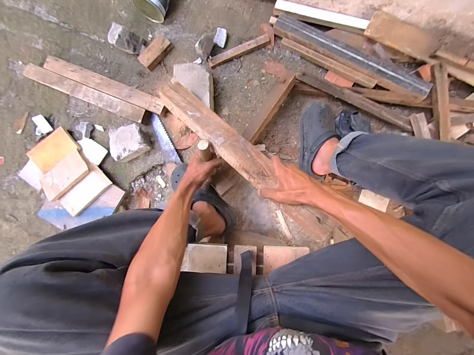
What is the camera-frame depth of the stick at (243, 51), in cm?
77.0
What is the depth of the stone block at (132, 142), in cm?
77.4
